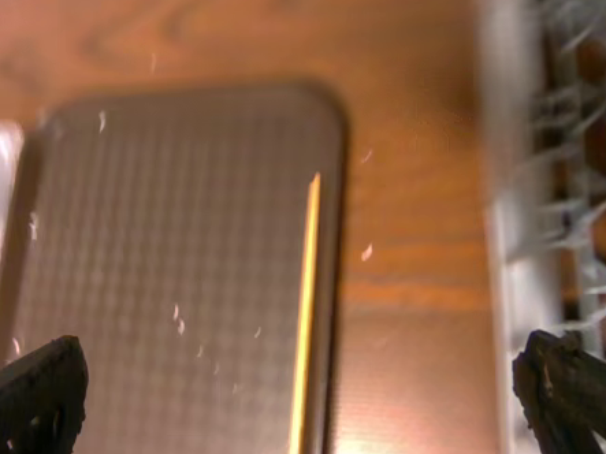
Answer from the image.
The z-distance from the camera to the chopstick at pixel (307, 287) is 30.7 cm.
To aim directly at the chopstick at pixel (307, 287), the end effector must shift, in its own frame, down.
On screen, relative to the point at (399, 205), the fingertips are lower.
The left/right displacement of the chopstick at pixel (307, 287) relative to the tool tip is 0.8 cm right.
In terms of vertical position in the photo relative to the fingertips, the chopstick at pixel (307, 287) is further up.
